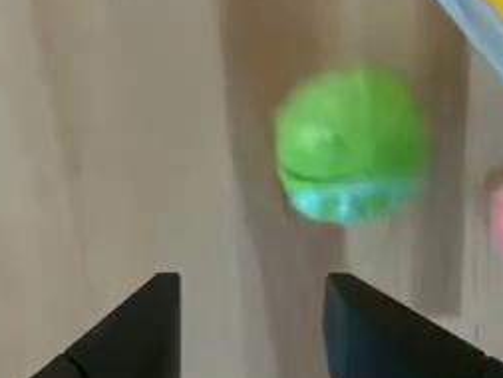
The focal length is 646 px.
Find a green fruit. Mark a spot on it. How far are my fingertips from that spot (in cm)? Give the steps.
Where the fingertips would meet: at (265, 307), depth ≈ 11.0 cm
Green fruit: at (348, 146), depth ≈ 20.4 cm
Forward = object depth - fingertip depth = 20.4 - 11.0 = 9.4 cm
Right of the fingertips ≈ 3.5 cm
Down from the fingertips ≈ -3.5 cm
Straight-line distance = √(forward² + right² + down²) = √(9.4² + 3.5² + (-3.5)²) = 10.6 cm
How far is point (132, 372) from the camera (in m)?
0.070
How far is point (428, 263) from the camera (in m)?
0.257
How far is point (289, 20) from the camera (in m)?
0.234
